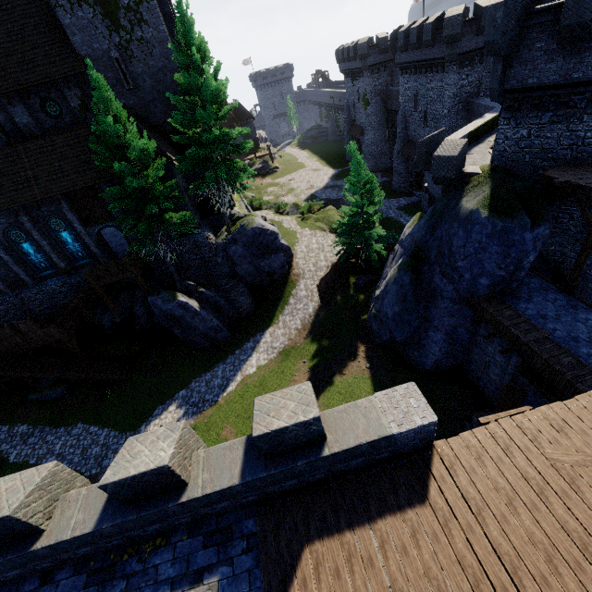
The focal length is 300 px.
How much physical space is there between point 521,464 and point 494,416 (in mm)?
1115

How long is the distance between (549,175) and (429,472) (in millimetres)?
13987

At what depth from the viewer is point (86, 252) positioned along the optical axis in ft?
77.6

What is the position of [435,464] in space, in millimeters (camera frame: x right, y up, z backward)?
(2974, -3607, -6324)

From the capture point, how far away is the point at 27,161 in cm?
2022

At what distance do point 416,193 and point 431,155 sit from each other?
71.9 feet

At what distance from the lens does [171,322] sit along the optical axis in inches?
936

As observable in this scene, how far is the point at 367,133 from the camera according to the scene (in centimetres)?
4747

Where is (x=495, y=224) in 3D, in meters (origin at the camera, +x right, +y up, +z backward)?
(9.49, 3.41, -14.09)

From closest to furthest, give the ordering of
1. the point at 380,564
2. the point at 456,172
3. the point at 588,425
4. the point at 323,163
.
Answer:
the point at 380,564 → the point at 588,425 → the point at 456,172 → the point at 323,163

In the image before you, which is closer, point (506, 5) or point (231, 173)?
point (506, 5)

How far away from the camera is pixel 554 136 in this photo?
13430 millimetres

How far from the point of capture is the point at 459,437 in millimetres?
6625

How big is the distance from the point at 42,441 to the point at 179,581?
21684 millimetres

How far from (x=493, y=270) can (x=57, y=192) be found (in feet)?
90.0

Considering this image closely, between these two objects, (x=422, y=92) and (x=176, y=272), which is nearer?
(x=176, y=272)

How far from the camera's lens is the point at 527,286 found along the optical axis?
49.5ft

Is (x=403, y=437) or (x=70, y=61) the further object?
(x=70, y=61)

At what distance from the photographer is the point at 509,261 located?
1427 cm

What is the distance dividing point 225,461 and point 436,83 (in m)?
37.1

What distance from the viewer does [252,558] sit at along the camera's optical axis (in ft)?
19.0

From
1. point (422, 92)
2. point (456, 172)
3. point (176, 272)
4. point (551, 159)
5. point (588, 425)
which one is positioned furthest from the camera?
point (422, 92)

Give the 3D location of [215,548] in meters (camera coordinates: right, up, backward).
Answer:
(-1.63, -5.15, -6.03)
